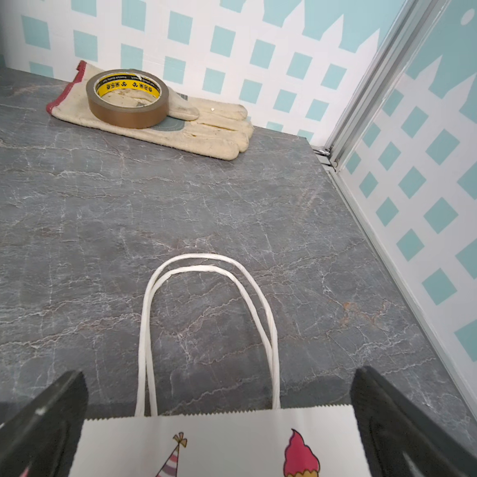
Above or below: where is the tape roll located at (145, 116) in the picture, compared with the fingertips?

Above.

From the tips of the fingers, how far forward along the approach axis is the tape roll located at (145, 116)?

Approximately 29.1 cm.

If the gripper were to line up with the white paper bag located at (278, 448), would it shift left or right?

Right.

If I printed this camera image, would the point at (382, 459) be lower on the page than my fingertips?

Yes.

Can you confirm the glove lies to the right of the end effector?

No.

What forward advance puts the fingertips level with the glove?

Approximately 34.4 cm.

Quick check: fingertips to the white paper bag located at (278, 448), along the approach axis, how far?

Approximately 2.1 cm.

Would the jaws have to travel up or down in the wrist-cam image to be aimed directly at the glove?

Up.

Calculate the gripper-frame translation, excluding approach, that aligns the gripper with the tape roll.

8.9 cm left and 6.2 cm up.

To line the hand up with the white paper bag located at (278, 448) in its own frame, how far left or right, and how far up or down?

3.2 cm right and 7.0 cm down.

